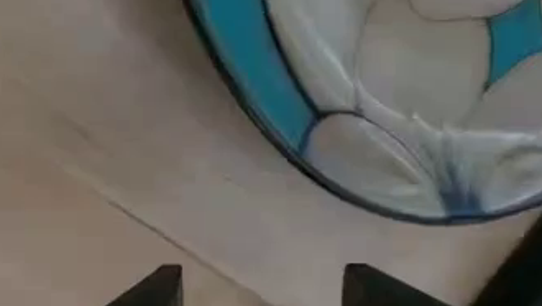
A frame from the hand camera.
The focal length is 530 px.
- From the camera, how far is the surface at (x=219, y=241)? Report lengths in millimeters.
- 153 millimeters.
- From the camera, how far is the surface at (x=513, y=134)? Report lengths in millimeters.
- 199 millimeters.
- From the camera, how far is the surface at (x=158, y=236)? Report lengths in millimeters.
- 143 millimeters.
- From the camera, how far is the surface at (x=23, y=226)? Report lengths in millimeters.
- 124 millimeters.
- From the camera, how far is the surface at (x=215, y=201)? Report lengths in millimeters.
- 149 millimeters.
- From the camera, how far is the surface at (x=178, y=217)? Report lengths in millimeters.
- 144 millimeters.
